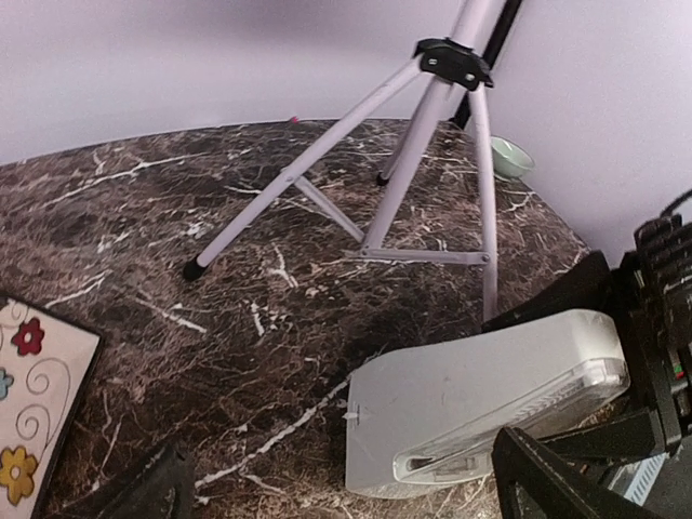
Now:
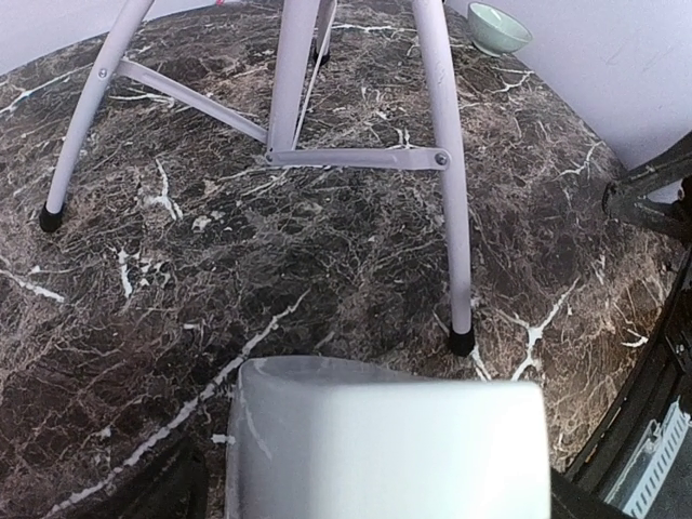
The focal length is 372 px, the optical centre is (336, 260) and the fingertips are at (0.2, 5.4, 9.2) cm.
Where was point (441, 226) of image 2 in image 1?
[470, 308]
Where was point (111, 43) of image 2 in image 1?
[302, 163]
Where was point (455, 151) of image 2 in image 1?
[493, 253]
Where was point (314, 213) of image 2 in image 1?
[387, 294]
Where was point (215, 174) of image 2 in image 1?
[318, 259]
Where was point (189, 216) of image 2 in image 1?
[303, 286]
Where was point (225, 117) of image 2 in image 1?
[340, 220]
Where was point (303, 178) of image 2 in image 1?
[378, 270]
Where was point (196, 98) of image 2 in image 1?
[328, 205]
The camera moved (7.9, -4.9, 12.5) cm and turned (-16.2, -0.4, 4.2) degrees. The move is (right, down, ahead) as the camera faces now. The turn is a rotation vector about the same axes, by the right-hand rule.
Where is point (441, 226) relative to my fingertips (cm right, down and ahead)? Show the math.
Match in image 1: (470, 308)
Lens distortion: too large to triangulate
Depth by eye ≈ 31.9 cm
Right of the camera ≈ 9.3 cm
Down from the camera ≈ -3.0 cm
From the fingertips = (right, down, depth) − fingertips = (9.3, -3.0, 31.9) − (0.2, 5.4, 9.2) = (9.1, -8.4, 22.7) cm
If I closed now, would that point be between the fingertips? no
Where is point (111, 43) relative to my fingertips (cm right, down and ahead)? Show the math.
Match in image 1: (302, 163)
Lens distortion: too large to triangulate
Depth by eye ≈ 14.3 cm
Right of the camera ≈ -11.5 cm
Down from the camera ≈ -11.1 cm
From the fingertips = (right, down, depth) − fingertips = (-11.5, -11.1, 14.3) − (0.2, 5.4, 9.2) = (-11.7, -16.5, 5.1) cm
If I closed now, would that point be between the fingertips? no
